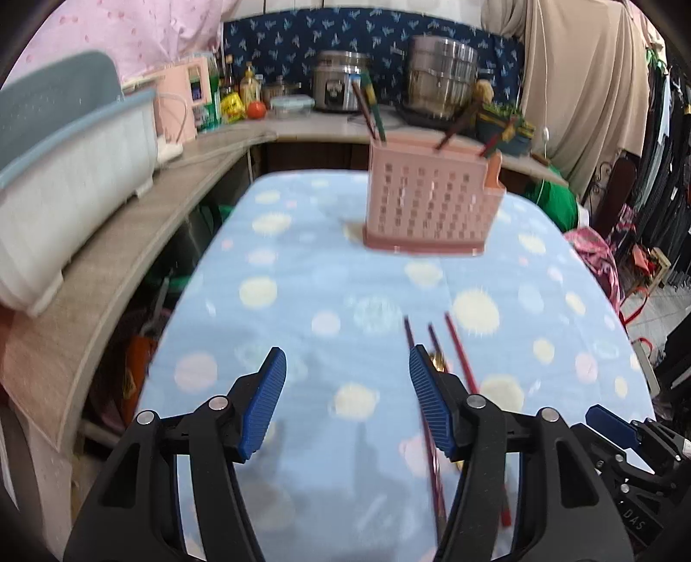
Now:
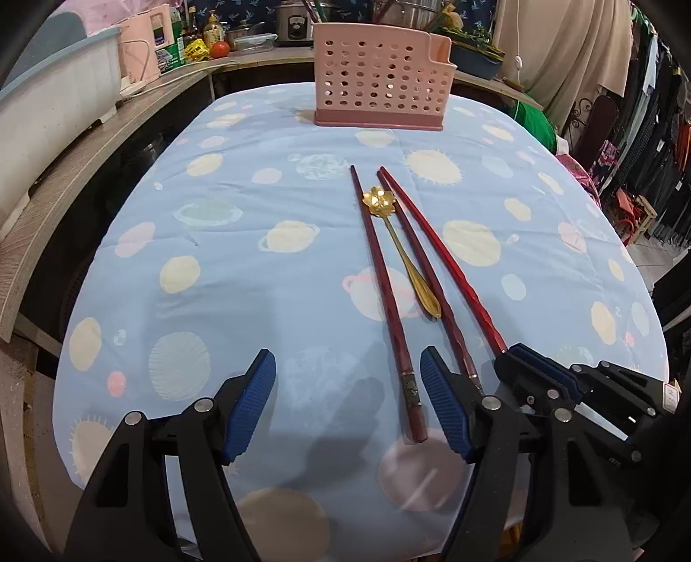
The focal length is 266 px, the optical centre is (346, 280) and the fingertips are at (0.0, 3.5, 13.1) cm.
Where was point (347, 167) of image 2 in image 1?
[401, 319]
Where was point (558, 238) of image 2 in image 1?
[574, 373]
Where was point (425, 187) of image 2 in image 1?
[469, 341]
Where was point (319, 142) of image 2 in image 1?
[372, 278]
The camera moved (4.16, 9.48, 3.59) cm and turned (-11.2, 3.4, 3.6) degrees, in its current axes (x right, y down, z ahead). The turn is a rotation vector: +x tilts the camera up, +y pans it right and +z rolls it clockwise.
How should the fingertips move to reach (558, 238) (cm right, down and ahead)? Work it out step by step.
Match in image 1: (574, 373)
Lens distortion: too large to triangulate
Depth by eye ≈ 21.6 cm
Right of the camera ≈ 22.8 cm
Down from the camera ≈ -4.5 cm
Offset = (right, down, depth) - fingertips = (22.8, -4.5, 21.6) - (0.0, 3.5, 13.1) = (22.8, -8.0, 8.5) cm
If I closed now, would that point be between the fingertips? no
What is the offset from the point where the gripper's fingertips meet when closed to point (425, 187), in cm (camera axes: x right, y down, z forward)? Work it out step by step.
Match in image 1: (469, 341)
Lens distortion: too large to triangulate
Depth by eye ≈ 23.9 cm
Right of the camera ≈ 7.7 cm
Down from the camera ≈ -9.0 cm
Offset = (right, down, depth) - fingertips = (7.7, -9.0, 23.9) - (0.0, 3.5, 13.1) = (7.7, -12.5, 10.8) cm
If I closed now, would that point be between the fingertips? no
